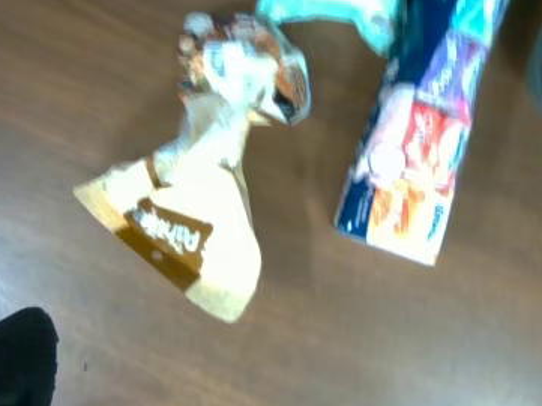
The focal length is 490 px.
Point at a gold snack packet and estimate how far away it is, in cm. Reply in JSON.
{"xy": [168, 199], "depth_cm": 34.8}
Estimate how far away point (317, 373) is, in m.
0.387
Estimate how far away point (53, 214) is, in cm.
38.1
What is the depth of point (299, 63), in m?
0.377
